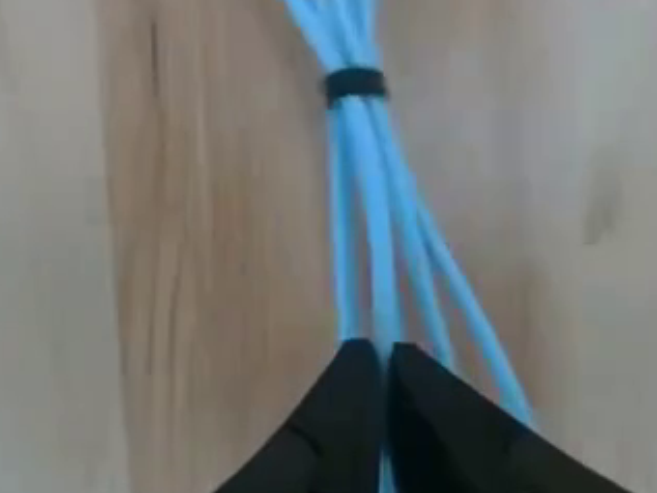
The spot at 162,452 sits 0.131 metres from the camera.
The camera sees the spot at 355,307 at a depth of 0.132 metres.
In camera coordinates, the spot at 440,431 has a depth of 0.074 metres.
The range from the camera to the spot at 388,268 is 0.127 metres.
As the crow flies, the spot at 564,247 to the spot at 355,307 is 0.045 metres.
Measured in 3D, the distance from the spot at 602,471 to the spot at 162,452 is 0.091 metres.
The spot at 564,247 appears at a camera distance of 0.138 metres.
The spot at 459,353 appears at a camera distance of 0.136 metres.
